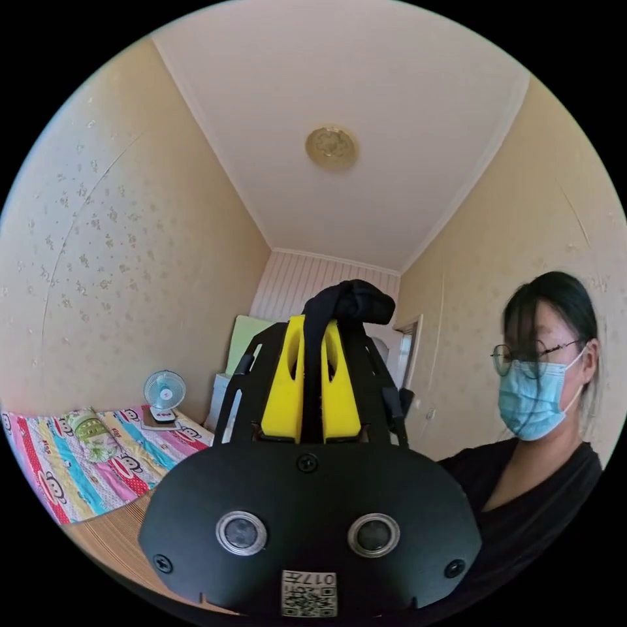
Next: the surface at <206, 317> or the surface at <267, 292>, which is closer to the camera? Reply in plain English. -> Looking at the surface at <206, 317> and the surface at <267, 292>, the camera sits closer to the surface at <206, 317>.
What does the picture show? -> A black and yellow gripper holds a dark cloth in a bedroom, with a masked person beside it.
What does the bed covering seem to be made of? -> Fabric
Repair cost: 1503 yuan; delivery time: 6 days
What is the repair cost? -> 1503 yuan
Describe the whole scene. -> A fisheye view shows a bedroom with patterned beige wallpaper, a white ceiling and a round ceiling light. A black gripper with yellow fingers holds a dark cloth in the foreground, and a person with glasses and a blue face mask is on the right. On the left, a small fan stands near a colorful cartoon-print bed covering.
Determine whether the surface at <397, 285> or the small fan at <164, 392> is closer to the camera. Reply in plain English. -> When the surface at <397, 285> and the small fan at <164, 392> are compared by distance to the camera, the closer is the small fan at <164, 392>.
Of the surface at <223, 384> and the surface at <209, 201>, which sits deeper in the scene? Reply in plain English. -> Of the pair the surface at <223, 384> and the surface at <209, 201>, the one farther out is the surface at <223, 384>.
